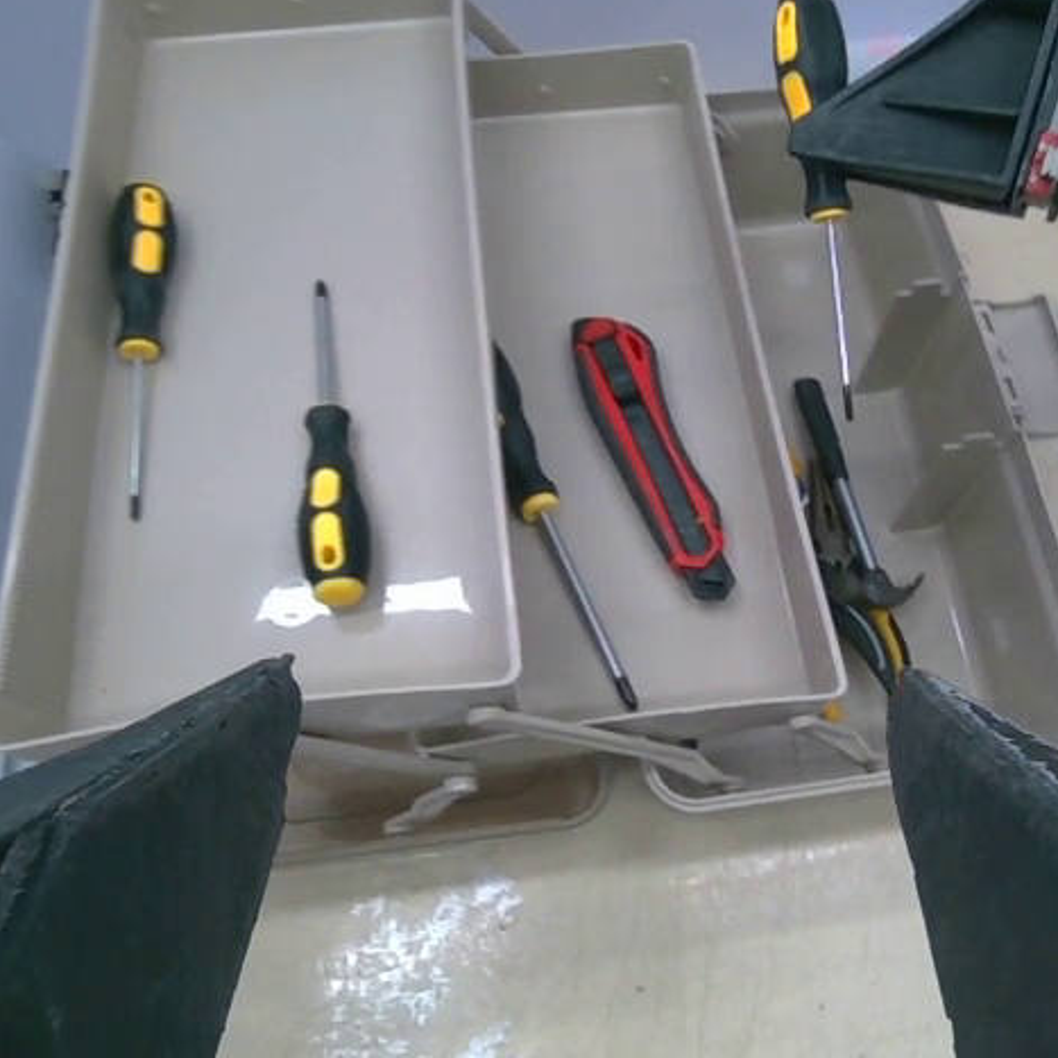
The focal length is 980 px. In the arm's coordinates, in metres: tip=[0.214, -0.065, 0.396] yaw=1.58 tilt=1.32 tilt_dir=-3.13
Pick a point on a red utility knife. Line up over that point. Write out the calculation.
Red utility knife: pixel (651, 447)
Spot straight below the gripper: (624, 921)
Offset right in the picture: about 0.012 m
Offset up in the picture: about 0.191 m
Picture right, in the arm's axes = (cos(yaw), sin(yaw)) = (cos(1.58), sin(1.58)) = (-0.009, 1.000)
Picture up, in the arm's axes = (-sin(yaw), cos(yaw)) = (-1.000, -0.009)
Move = offset right * picture right + offset up * picture up = 0.012 * (-0.009, 1.000) + 0.191 * (-1.000, -0.009) = (-0.191, 0.010) m
Target = tip + move = (0.214, -0.065) + (-0.191, 0.010) = (0.023, -0.055) m
Length of the move = sqrt((-0.191)^2 + 0.010^2) = 0.191 m
Already lined up (within 0.02 m)? 0.191 >= 0.02, so no
